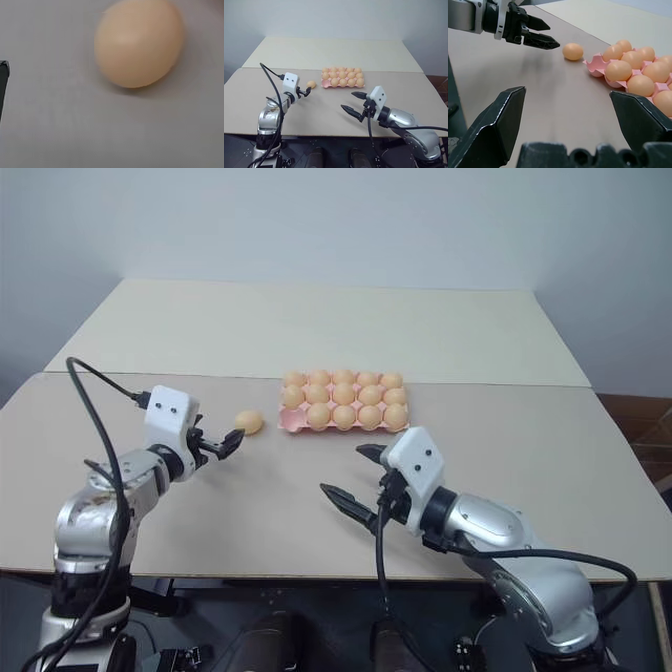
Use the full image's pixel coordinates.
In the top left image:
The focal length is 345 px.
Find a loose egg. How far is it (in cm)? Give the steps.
Pixel: (140, 40)
Edges: (94, 41), (184, 41)
Apparent size = 184 - 94 = 90 px
Physical size ≈ 4.2 cm
Depth = focal length · physical size / apparent size = 345 · 4.2 / 90 = 16.1 cm
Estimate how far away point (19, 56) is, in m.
0.185
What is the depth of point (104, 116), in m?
0.160
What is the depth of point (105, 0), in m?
0.202
